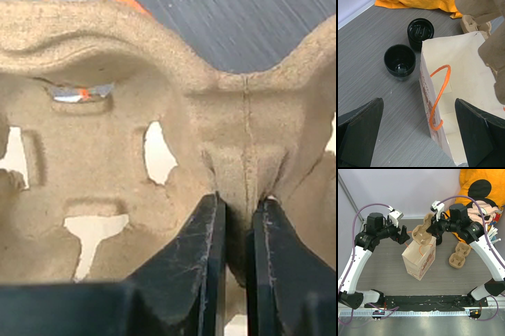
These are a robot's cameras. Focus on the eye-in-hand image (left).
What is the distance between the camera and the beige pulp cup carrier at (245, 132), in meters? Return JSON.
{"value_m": 0.132}

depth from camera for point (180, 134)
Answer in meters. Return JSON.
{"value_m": 0.146}

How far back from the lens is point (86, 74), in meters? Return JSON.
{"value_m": 0.144}

